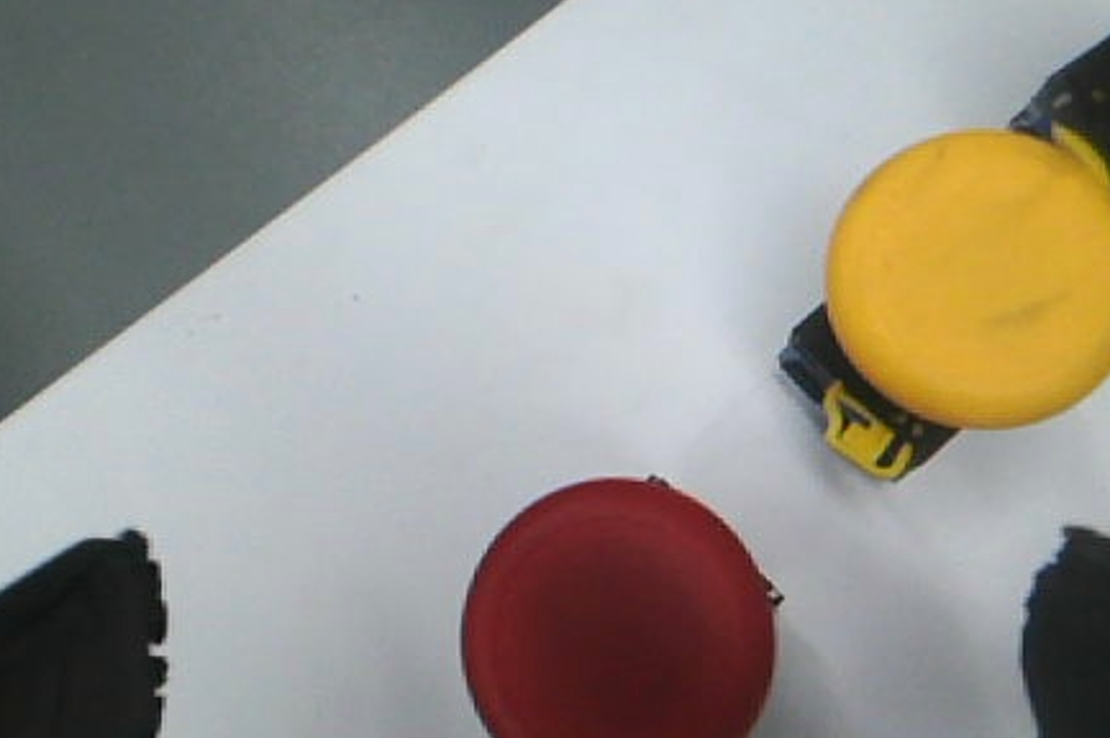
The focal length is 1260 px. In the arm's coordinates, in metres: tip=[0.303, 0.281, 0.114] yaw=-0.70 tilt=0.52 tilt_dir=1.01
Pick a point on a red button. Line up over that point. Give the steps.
Red button: pixel (619, 634)
Where the gripper would land: (611, 662)
Gap right in the picture ~ 0.000 m
Gap up in the picture ~ 0.003 m
Picture right, in the arm's axes = (cos(yaw), sin(yaw)) = (cos(-0.70), sin(-0.70)) = (0.765, -0.644)
Picture up, in the arm's axes = (-sin(yaw), cos(yaw)) = (0.644, 0.765)
Move = gap right * picture right + gap up * picture up = 0.000 * (0.765, -0.644) + 0.003 * (0.644, 0.765) = (0.002, 0.002) m
Goal = tip + move = (0.303, 0.281) + (0.002, 0.002) = (0.305, 0.283) m
Distance to move = sqrt(0.002**2 + 0.002**2) = 0.003 m
Lined up already (within 0.02 m)? 0.003 < 0.02, so yes
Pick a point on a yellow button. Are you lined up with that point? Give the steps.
Yellow button: pixel (985, 254)
Where the gripper would land: (611, 662)
Gap right in the picture ~ 0.045 m
Gap up in the picture ~ 0.051 m
Picture right, in the arm's axes = (cos(yaw), sin(yaw)) = (cos(-0.70), sin(-0.70)) = (0.765, -0.644)
Picture up, in the arm's axes = (-sin(yaw), cos(yaw)) = (0.644, 0.765)
Move = gap right * picture right + gap up * picture up = 0.045 * (0.765, -0.644) + 0.051 * (0.644, 0.765) = (0.067, 0.010) m
Goal = tip + move = (0.303, 0.281) + (0.067, 0.010) = (0.370, 0.291) m
Distance to move = sqrt(0.067**2 + 0.010**2) = 0.068 m
Lined up (within 0.02 m)? 0.068 >= 0.02, so no
